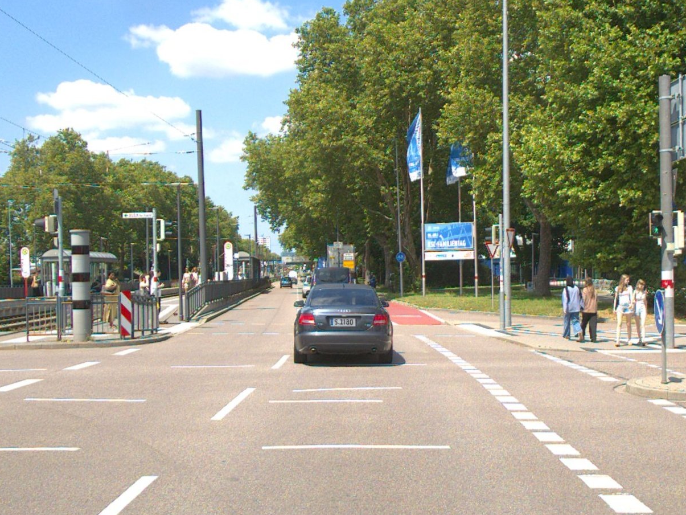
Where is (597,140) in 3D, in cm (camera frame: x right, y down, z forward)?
(1067, -466, 3820)

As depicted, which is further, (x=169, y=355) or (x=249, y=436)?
(x=169, y=355)

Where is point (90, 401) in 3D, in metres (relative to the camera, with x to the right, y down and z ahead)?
(-3.11, 1.70, 11.48)

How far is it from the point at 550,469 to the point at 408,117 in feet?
179

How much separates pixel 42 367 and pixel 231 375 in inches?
142

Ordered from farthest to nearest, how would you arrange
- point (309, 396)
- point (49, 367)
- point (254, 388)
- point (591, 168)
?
point (591, 168), point (49, 367), point (254, 388), point (309, 396)

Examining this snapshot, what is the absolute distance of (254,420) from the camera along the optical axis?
9.99 meters

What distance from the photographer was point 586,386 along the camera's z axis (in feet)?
42.6

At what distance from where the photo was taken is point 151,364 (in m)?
16.5

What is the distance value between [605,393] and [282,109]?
55260mm

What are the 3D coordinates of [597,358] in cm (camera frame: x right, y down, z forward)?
(500, 189, 1783)

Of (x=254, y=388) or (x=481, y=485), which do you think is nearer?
(x=481, y=485)

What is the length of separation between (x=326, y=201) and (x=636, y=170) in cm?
3253

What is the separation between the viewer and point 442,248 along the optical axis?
55.4 m

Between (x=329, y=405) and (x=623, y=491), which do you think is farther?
(x=329, y=405)

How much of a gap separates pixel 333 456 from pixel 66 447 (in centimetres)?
245

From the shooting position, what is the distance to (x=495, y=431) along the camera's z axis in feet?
30.2

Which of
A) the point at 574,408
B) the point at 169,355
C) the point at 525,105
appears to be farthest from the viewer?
the point at 525,105

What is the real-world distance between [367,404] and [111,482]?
483 cm

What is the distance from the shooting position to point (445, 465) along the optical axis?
7.35 m

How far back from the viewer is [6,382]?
13.6 m

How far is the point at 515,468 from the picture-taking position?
7.34 m

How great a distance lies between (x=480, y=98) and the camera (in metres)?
47.5
